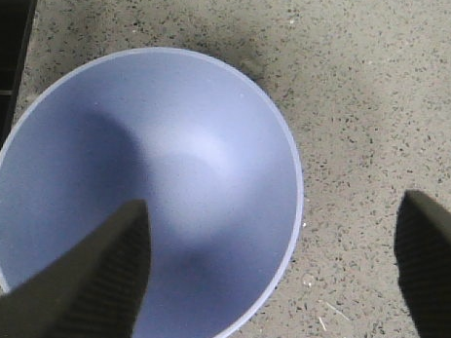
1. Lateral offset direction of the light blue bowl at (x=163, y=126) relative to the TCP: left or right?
left
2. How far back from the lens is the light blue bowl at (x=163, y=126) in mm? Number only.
282
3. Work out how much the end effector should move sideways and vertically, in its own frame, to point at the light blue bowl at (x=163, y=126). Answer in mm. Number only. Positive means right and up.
[-65, -42]
